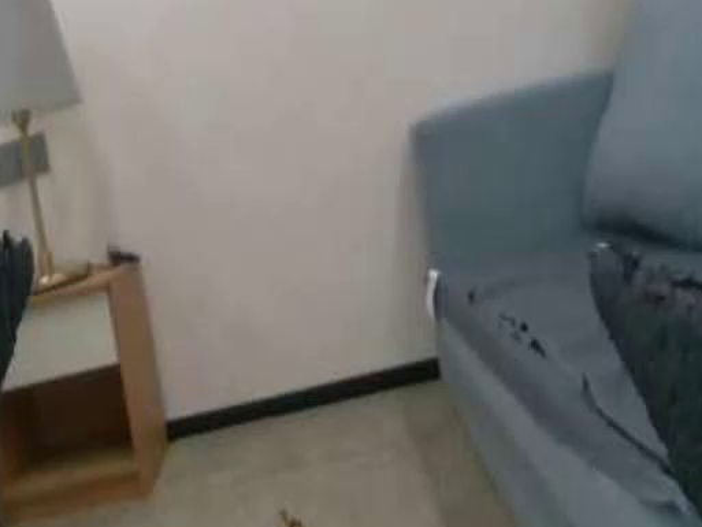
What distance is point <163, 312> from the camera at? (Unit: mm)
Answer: 1939 mm
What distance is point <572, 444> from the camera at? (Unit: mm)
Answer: 834 mm
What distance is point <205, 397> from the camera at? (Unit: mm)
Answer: 1973 mm
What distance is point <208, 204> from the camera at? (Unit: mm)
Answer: 1921 mm
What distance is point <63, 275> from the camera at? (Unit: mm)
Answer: 1636 mm
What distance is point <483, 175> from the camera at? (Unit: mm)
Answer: 1801 mm
